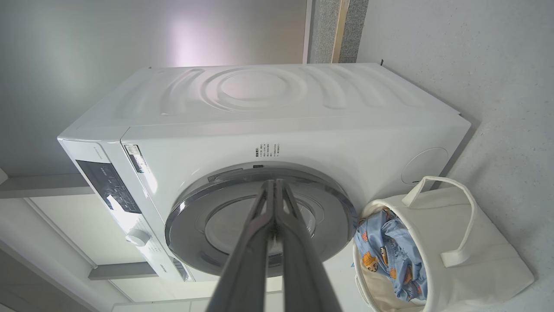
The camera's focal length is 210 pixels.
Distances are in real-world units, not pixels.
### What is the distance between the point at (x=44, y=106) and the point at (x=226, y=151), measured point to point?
151.2 centimeters.

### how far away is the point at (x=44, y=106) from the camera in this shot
119.6 centimeters.

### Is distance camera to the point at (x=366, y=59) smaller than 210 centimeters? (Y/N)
Y.

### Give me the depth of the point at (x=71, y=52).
105.6 centimeters.

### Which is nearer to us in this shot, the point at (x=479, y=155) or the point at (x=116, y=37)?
The point at (x=479, y=155).

